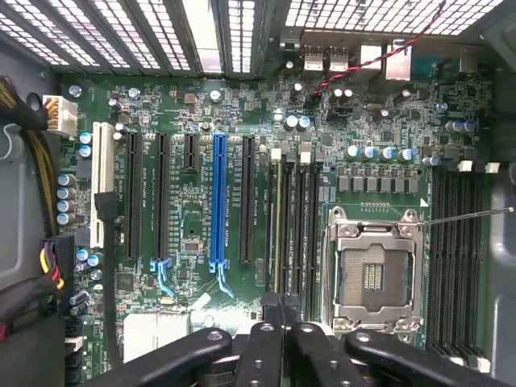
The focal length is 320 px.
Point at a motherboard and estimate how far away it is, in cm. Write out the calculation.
Location: (256, 189)
Endpoints: (61, 227), (486, 227)
Span in pixels = 486 - 61 = 425 px
Physical span ~ 31.9 cm
Distance = focal length * physical span / span in pixels = 320 * 31.9 / 425 = 24.0 cm
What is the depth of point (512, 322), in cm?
22.8
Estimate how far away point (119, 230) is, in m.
0.230
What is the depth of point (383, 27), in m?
0.193
